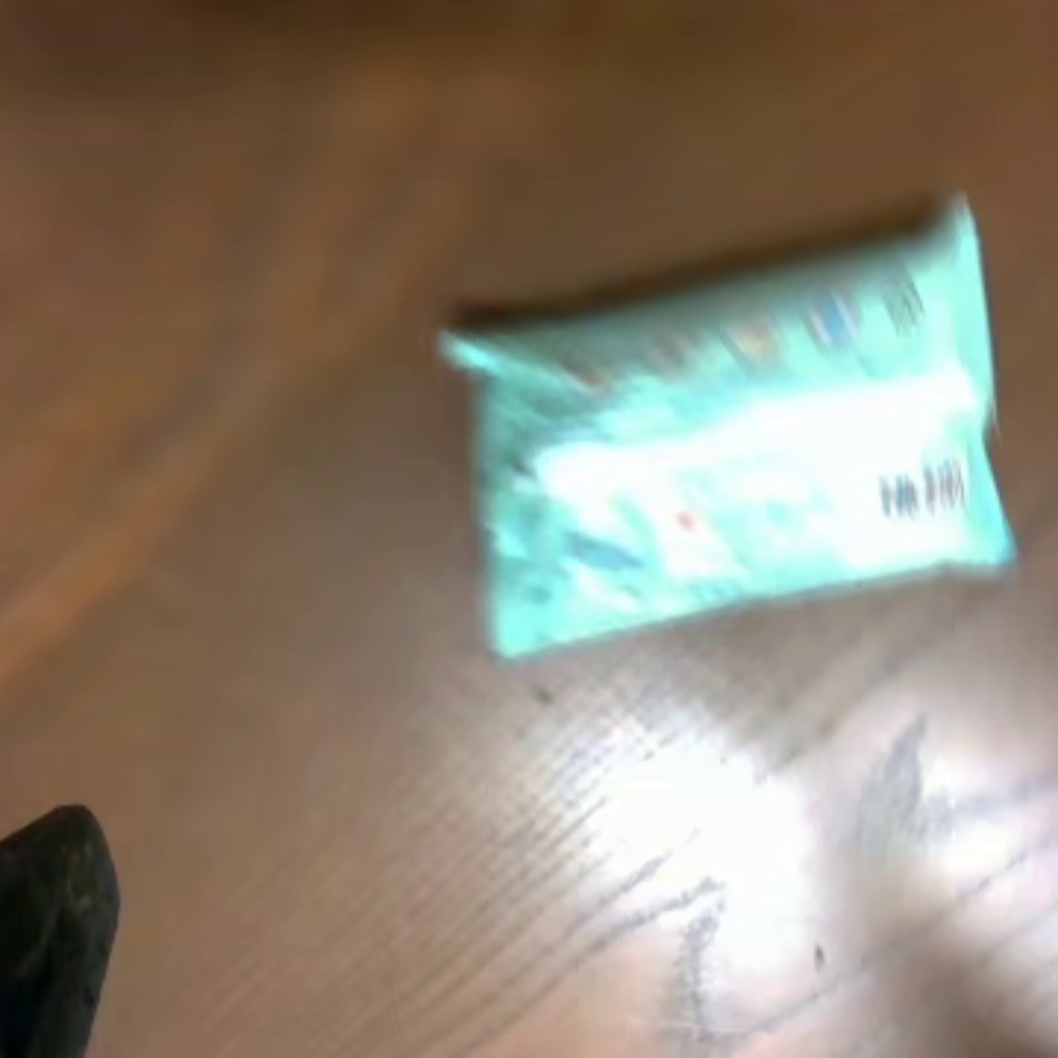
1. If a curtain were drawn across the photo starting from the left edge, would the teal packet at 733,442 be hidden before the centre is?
no
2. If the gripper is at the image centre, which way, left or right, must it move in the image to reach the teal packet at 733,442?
right
